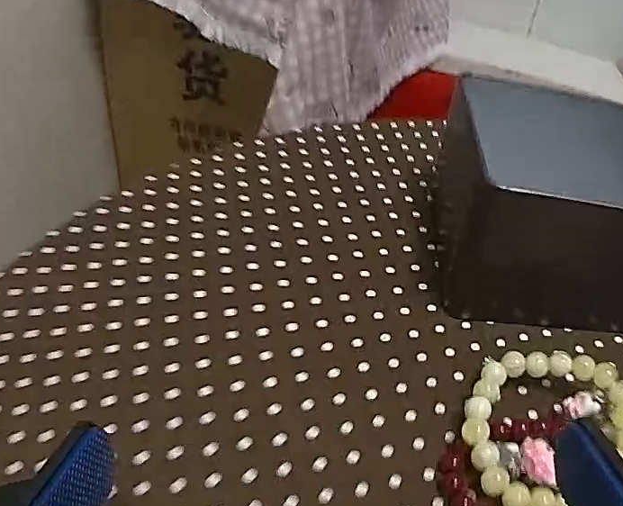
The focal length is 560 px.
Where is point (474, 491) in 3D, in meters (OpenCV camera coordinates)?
(0.055, 0.081, 0.171)

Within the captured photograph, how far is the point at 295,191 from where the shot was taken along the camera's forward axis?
284 millimetres

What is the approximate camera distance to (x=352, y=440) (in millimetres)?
185

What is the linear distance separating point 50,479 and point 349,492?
0.110m

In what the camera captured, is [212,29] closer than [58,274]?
No

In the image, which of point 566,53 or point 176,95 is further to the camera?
point 566,53

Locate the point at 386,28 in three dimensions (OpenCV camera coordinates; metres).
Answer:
(0.152, -0.468, 1.089)

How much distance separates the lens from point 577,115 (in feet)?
0.765

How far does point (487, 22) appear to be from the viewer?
1421 millimetres

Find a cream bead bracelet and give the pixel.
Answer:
(504, 389)

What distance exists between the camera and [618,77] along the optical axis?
128.1 cm

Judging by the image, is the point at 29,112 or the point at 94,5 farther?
the point at 94,5

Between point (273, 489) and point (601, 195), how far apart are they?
154mm

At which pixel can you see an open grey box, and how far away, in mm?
(591, 216), 184 mm

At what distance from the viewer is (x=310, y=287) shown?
236 millimetres

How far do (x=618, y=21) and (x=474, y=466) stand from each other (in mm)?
1546

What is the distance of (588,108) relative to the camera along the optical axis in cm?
24.1

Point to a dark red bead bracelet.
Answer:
(459, 490)

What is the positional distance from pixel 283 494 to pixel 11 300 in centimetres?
14.4

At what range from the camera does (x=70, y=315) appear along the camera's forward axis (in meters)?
0.215

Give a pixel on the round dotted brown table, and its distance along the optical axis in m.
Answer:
(249, 313), 0.224 m
